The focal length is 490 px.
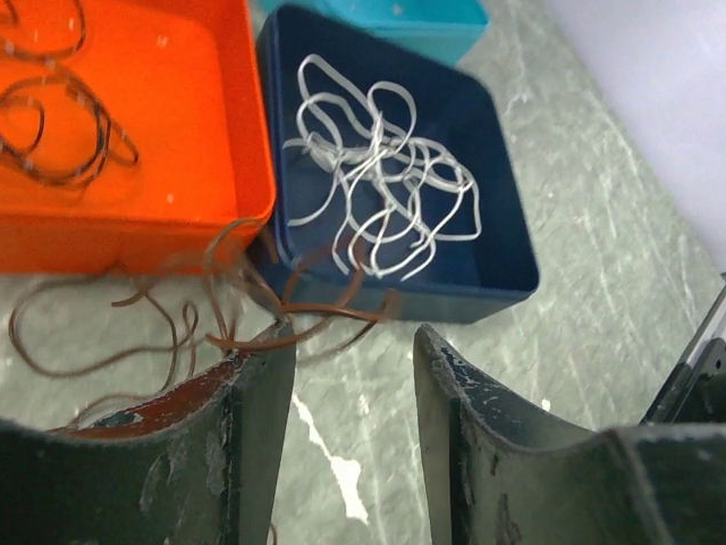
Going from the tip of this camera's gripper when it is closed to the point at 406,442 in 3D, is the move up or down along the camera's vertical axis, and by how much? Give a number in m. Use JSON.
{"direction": "down", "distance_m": 0.083}

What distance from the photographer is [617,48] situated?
2.207ft

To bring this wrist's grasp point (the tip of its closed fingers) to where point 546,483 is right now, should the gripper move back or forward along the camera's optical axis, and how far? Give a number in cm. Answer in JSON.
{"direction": "back", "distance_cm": 10.4}

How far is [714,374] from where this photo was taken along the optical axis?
47.7cm

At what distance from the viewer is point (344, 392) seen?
11.20 inches

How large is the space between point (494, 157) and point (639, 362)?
0.248 meters

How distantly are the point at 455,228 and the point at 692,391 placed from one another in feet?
1.001

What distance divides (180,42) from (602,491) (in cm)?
35.1

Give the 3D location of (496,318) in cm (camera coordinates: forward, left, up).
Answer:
(37.3, -10.2, -3.5)

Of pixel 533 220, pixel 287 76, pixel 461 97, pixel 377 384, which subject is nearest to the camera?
pixel 377 384

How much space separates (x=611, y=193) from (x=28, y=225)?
0.553m

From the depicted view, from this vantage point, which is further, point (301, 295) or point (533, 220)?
point (533, 220)

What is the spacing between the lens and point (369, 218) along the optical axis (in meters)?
0.339

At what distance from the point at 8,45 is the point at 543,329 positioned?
398 millimetres

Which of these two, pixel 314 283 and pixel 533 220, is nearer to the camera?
pixel 314 283

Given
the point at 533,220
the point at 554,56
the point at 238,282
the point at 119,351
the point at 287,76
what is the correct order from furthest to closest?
the point at 554,56
the point at 533,220
the point at 287,76
the point at 238,282
the point at 119,351

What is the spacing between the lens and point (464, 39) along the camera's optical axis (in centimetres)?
41.4

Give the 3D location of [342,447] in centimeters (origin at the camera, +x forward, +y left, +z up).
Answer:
(27.1, 1.1, -9.7)

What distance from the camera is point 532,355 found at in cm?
37.8

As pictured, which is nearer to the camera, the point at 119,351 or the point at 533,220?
the point at 119,351

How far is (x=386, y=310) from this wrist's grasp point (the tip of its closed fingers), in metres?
0.149

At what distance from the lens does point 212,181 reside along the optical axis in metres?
0.290

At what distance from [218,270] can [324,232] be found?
76mm

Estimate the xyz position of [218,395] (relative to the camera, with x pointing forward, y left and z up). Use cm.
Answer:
(8.9, 2.6, -2.2)

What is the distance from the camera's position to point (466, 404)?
8.5 centimetres

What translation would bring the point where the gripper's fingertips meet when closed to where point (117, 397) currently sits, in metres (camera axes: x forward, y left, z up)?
(0.076, 0.109, -0.039)

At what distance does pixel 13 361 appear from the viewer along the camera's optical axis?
0.690 ft
